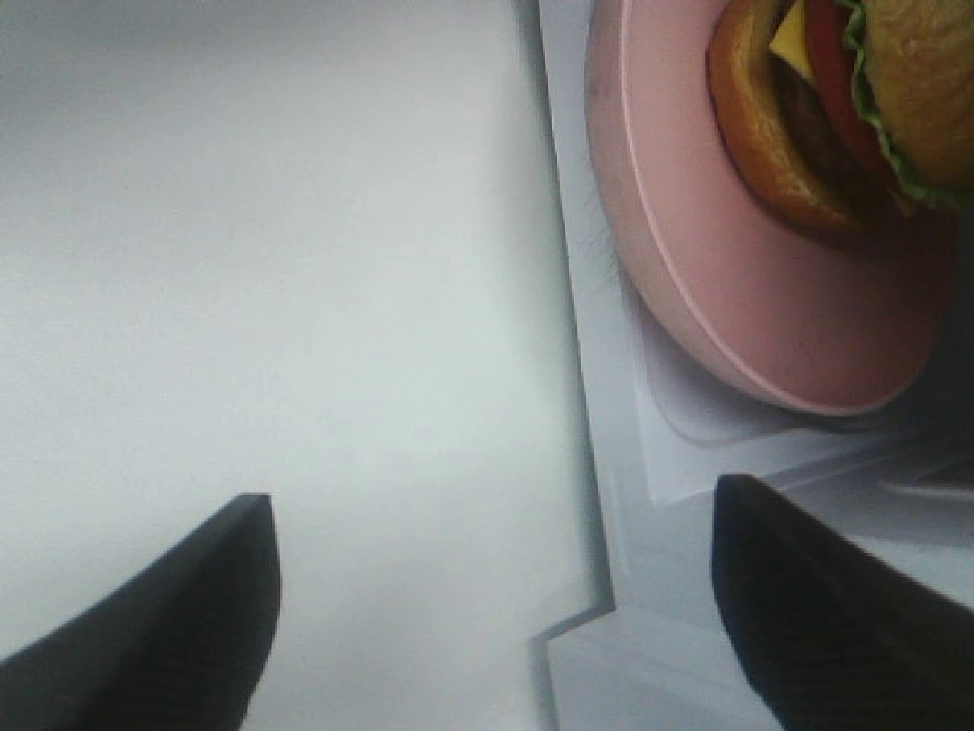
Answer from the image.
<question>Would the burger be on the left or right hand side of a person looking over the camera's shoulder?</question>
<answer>right</answer>
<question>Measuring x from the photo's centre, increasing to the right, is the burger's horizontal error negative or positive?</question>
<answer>positive</answer>
